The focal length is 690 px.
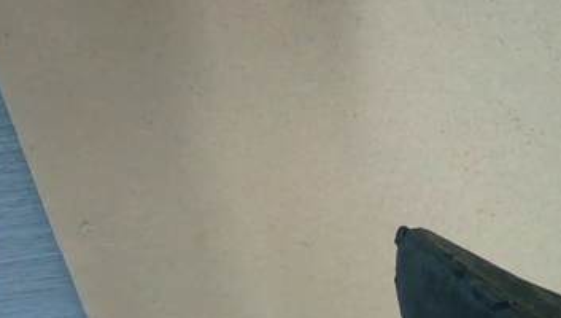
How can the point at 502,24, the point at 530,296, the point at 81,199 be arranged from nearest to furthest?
1. the point at 530,296
2. the point at 502,24
3. the point at 81,199

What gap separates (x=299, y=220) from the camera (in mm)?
260

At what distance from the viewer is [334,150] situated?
9.65 inches

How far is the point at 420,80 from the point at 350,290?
0.298ft

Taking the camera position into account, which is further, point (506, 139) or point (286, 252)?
point (286, 252)

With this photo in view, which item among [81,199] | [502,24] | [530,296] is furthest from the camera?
[81,199]

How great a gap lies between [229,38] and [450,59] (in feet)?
0.236

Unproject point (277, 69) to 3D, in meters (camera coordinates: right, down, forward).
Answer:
(-0.002, -0.030, 0.230)

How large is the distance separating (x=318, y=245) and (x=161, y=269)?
6.3 centimetres

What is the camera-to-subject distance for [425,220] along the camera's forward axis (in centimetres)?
26.0

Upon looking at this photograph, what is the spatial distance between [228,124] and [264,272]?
0.217 ft

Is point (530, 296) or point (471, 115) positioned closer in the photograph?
point (530, 296)

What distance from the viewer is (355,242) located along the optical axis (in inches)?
10.43

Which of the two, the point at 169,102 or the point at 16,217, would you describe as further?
the point at 16,217

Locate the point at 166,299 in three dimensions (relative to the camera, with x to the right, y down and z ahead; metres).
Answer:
(-0.048, 0.058, 0.279)

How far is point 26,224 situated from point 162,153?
66 millimetres

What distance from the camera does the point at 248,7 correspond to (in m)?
0.220

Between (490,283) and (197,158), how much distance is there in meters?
0.152

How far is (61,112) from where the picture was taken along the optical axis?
0.775 ft

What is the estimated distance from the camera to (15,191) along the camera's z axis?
0.834ft

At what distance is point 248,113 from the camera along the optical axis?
0.782ft

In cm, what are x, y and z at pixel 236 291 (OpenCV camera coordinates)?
(-1.9, 5.3, 27.7)

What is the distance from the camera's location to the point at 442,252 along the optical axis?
0.127 metres
